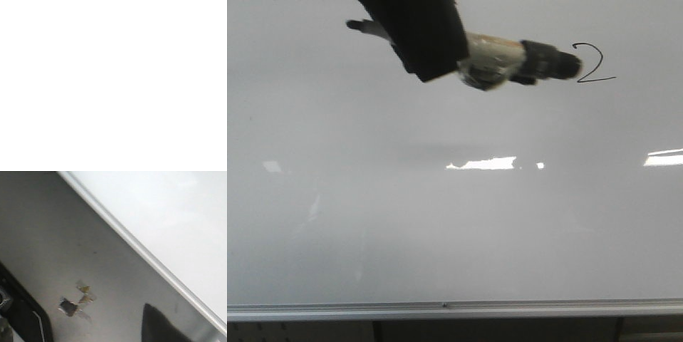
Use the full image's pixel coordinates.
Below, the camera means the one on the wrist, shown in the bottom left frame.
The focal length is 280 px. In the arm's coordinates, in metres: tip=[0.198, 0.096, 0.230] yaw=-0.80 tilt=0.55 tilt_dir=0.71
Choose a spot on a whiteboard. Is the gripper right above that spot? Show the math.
Whiteboard: at (166, 181)
Spot straight below the gripper: (71, 316)
Error right in the image ≈ 0.112 m
Error up in the image ≈ 0.161 m
Image right, in the arm's axes = (cos(yaw), sin(yaw)) = (cos(-0.80), sin(-0.80)) = (0.697, -0.717)
Image up, in the arm's axes = (-sin(yaw), cos(yaw)) = (0.717, 0.697)
Move = error right × image right + error up × image up = 0.112 × (0.697, -0.717) + 0.161 × (0.717, 0.697) = (0.194, 0.032) m
New position = tip + move = (0.198, 0.096) + (0.194, 0.032) = (0.392, 0.128) m
Distance to move = √(0.194² + 0.032²) = 0.197 m
Lined up (within 0.02 m)? 0.197 ≥ 0.02, so no
